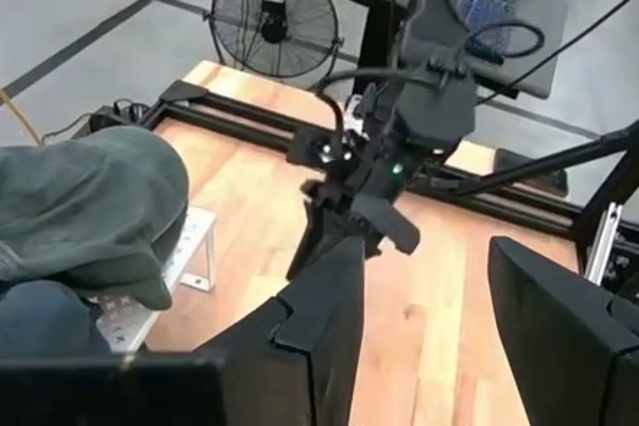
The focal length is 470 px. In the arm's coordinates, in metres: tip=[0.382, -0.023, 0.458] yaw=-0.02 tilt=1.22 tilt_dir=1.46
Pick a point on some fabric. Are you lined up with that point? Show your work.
Fabric: pixel (61, 211)
Going straight down, the gripper lands: below the picture
Error right in the picture: about -0.211 m
Error up in the picture: about 0.181 m
Picture right, in the arm's axes = (cos(yaw), sin(yaw)) = (cos(-0.02), sin(-0.02)) = (1.000, -0.020)
Picture up, in the arm's axes = (-sin(yaw), cos(yaw)) = (0.020, 1.000)
Move = error right * picture right + error up * picture up = -0.211 * (1.000, -0.020) + 0.181 * (0.020, 1.000) = (-0.207, 0.185) m
Goal = tip + move = (0.382, -0.023) + (-0.207, 0.185) = (0.175, 0.162) m
Distance to move = sqrt((-0.207)^2 + 0.185^2) = 0.278 m
Lined up (within 0.02 m)? 0.278 >= 0.02, so no
